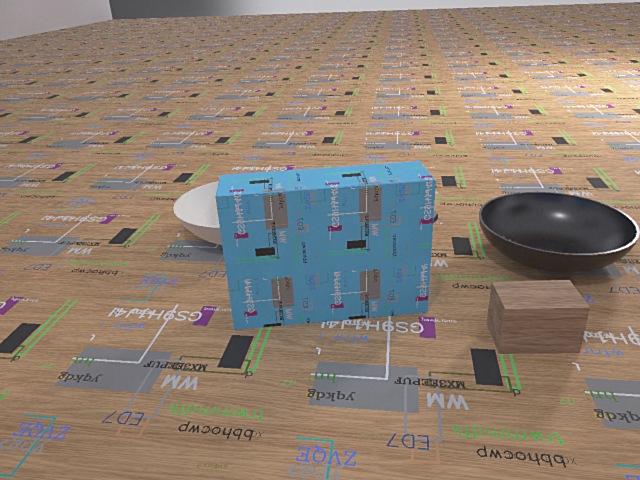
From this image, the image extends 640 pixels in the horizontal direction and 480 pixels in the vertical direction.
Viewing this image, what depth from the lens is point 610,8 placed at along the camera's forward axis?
13.010ft

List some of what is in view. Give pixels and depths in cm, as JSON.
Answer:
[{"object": "bowl", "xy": [557, 231], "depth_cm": 75.4}]

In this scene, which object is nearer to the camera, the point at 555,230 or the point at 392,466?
the point at 392,466

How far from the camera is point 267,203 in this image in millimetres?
526

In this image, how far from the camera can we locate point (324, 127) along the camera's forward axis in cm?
132.8

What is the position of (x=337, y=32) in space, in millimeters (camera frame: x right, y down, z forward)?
(107, -1272, 3256)

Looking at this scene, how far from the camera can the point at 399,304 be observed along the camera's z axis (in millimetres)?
597

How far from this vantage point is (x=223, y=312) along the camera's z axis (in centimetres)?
62.3

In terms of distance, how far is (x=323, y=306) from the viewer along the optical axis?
0.588 meters

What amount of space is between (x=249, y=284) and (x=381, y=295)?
5.74 inches

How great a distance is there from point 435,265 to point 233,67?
1.775 metres

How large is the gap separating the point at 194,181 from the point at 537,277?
2.115 ft

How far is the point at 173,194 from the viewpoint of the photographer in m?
0.964

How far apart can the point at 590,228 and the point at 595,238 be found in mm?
20

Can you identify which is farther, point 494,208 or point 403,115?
point 403,115

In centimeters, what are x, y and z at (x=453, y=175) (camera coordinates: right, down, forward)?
(25.0, -12.1, 99.3)

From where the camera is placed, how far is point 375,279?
0.579 m

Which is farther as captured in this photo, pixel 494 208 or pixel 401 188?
pixel 494 208
